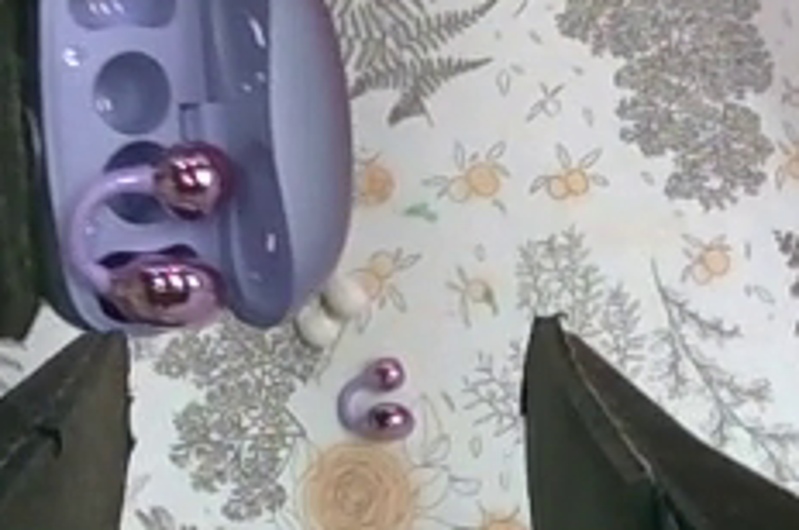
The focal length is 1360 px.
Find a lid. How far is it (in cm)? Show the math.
Pixel: (280, 98)
Endpoints: (221, 131), (351, 118)
Size in pixels = √((351 − 221)² + (131 − 118)²) = 131 px
Real size ≈ 2.1 cm
Depth = focal length × real size / size in pixels = 1360 × 2.1 / 131 = 21.8 cm
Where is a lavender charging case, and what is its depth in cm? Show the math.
Pixel: (156, 56)
Endpoints: (39, 129), (349, 129)
Size in pixels = 349 − 39 = 310 px
Real size ≈ 4.8 cm
Depth = focal length × real size / size in pixels = 1360 × 4.8 / 310 = 21.1 cm
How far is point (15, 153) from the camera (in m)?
0.213
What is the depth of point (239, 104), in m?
0.212
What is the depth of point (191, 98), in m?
0.219
